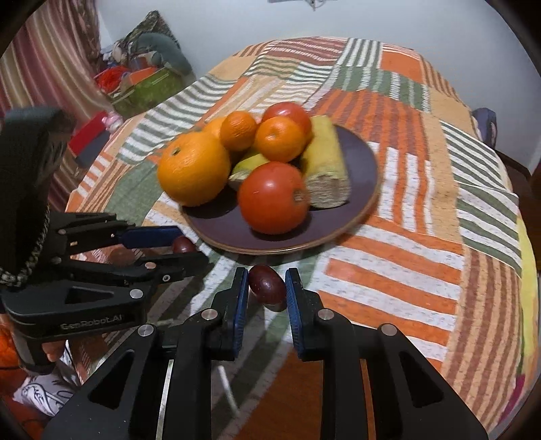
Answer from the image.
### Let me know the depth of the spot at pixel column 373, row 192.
0.146 m

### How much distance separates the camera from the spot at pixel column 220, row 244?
0.149 m

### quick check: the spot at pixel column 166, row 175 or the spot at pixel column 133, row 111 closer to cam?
the spot at pixel column 166, row 175

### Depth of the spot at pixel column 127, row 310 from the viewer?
0.074 m

